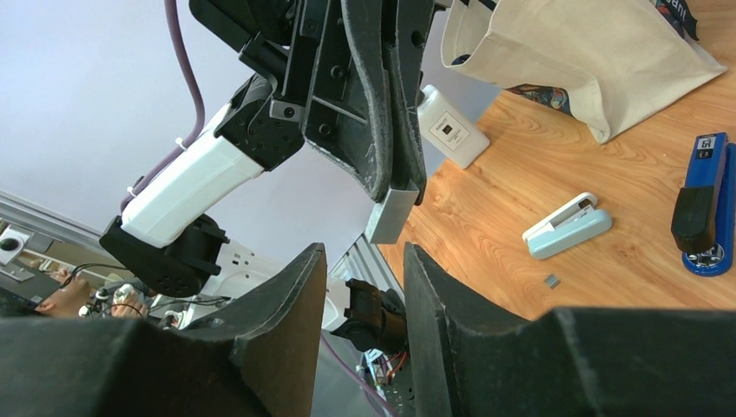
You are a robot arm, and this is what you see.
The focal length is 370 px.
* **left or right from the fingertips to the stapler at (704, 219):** right
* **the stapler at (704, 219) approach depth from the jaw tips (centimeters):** 12.7
